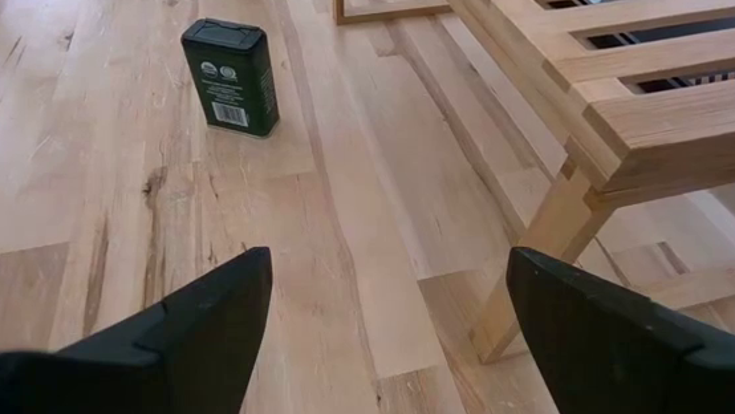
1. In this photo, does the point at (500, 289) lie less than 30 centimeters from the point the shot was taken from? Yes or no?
Yes
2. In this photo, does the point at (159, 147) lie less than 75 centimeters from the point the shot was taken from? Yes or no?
Yes
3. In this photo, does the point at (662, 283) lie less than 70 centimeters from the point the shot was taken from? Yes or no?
Yes
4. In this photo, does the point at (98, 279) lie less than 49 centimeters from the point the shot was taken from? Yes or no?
Yes
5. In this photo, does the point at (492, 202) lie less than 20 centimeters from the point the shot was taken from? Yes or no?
No
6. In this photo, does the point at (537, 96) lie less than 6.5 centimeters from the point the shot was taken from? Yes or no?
No
